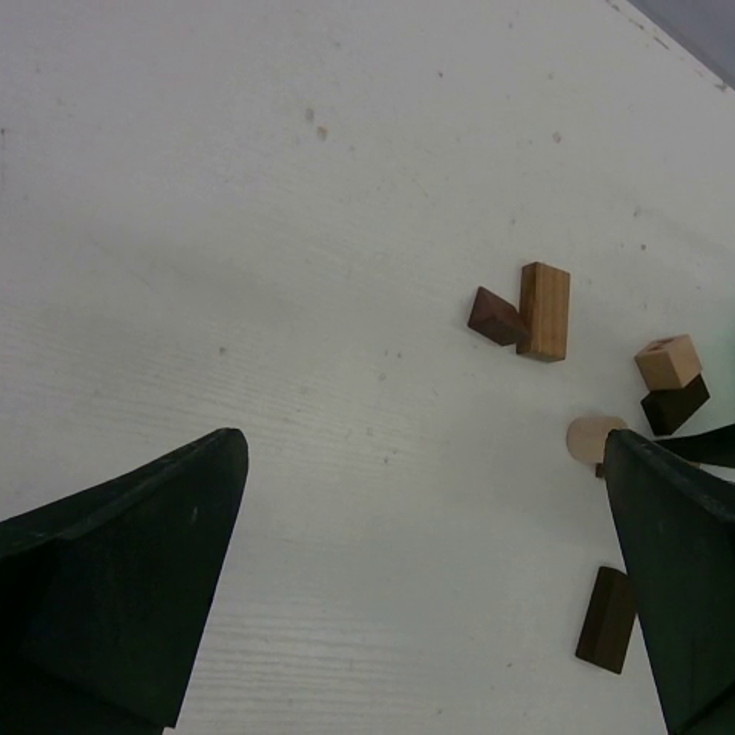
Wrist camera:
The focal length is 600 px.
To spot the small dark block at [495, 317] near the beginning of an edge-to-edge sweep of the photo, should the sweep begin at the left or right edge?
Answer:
right
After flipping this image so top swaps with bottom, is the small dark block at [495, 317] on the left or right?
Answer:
right
